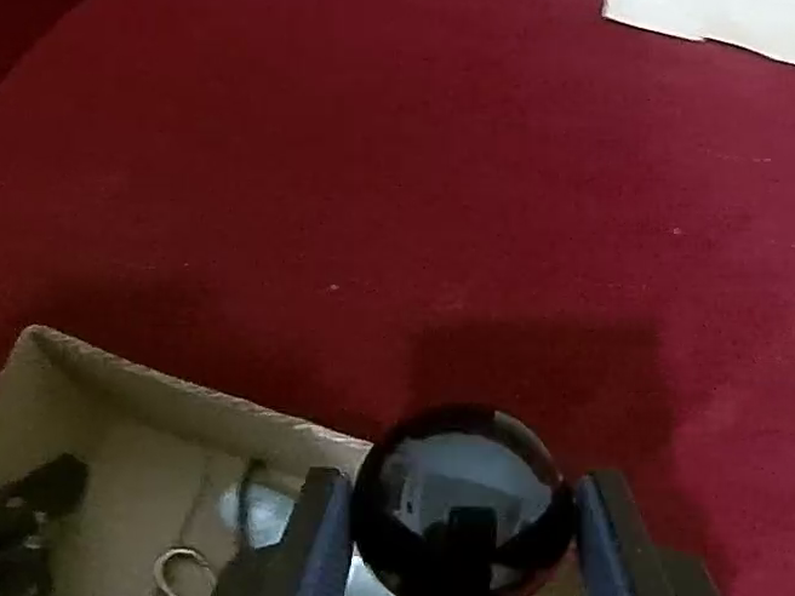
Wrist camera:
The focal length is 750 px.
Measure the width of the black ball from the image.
Roughly 0.035 meters
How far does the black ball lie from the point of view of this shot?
Roughly 0.111 meters
